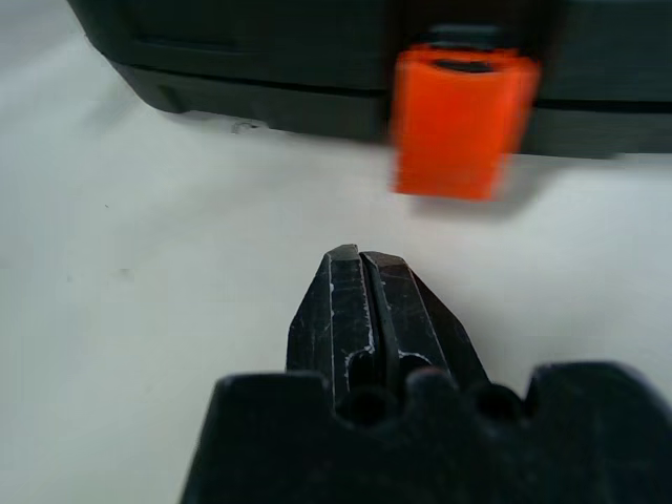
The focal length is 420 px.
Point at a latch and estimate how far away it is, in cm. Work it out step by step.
Position in the image: (457, 120)
Edges: (456, 199), (469, 50)
Size in pixels = √((469 − 456)² + (199 − 50)²) = 150 px
True size ≈ 3.4 cm
Distance from the camera = focal length × true size / size in pixels = 420 × 3.4 / 150 = 9.5 cm
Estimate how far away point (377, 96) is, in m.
0.114
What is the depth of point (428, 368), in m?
0.062
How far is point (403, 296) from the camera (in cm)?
7.4
